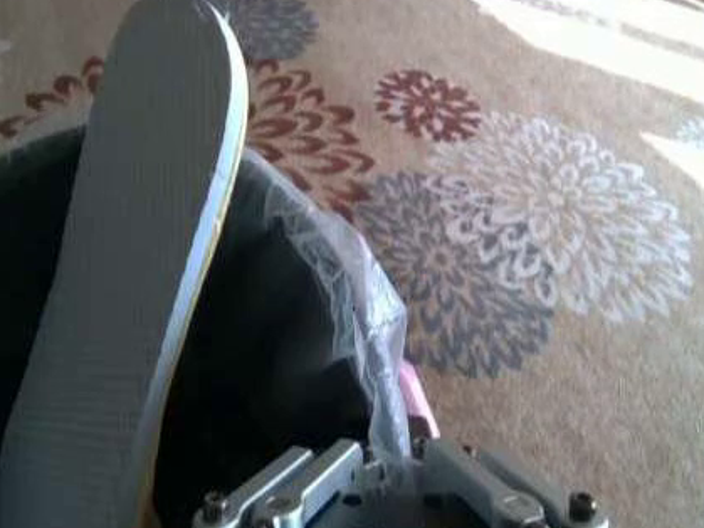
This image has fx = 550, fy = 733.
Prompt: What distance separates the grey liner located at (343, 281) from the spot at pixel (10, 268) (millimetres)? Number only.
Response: 151

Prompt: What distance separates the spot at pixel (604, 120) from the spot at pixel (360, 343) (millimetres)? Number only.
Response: 1121

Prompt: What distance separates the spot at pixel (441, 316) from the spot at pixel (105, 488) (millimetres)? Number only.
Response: 572

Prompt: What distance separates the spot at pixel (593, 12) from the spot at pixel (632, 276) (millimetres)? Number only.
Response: 942

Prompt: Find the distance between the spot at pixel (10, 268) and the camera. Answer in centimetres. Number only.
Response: 22.9

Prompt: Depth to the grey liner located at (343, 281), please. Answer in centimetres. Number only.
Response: 17.2

